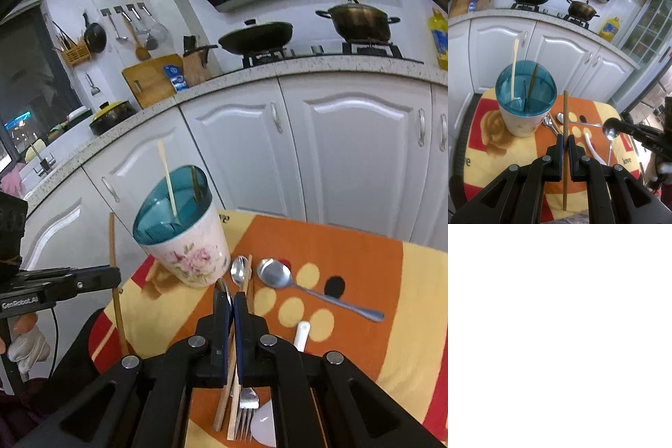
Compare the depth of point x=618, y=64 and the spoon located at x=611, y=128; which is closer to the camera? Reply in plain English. The nearer one is the spoon located at x=611, y=128.
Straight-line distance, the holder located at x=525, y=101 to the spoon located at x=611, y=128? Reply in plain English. Roughly 175 millimetres.
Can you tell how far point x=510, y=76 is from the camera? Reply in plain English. 199 millimetres, roughly.
